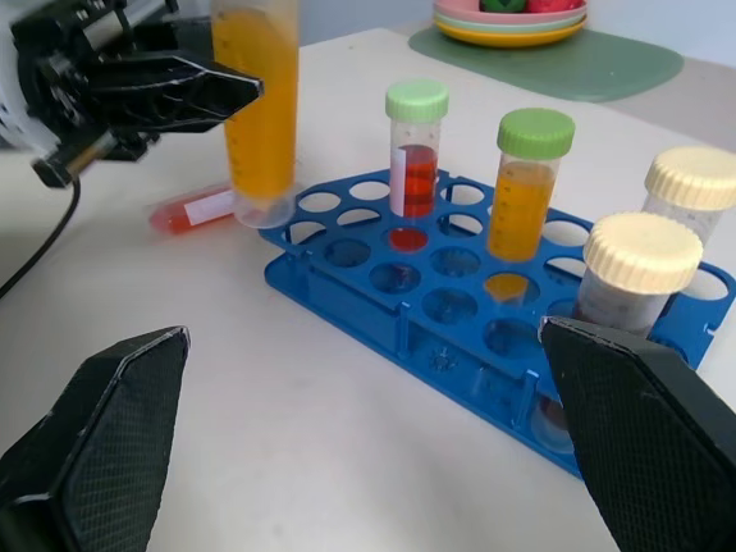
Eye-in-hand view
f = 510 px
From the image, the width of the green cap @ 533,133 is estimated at 0.034 meters.
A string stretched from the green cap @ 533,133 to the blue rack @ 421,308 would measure 0.096 meters.
